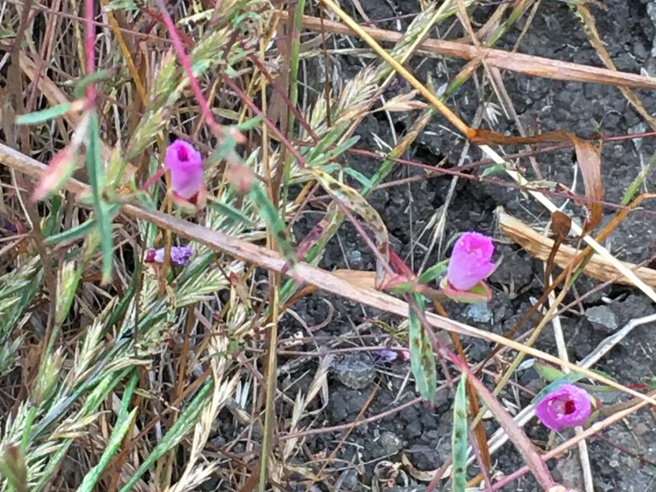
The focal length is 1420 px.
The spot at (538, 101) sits 531 mm from the camera.
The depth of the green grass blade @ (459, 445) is 327 mm.
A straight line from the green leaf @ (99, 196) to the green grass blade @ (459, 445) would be 104 mm long.
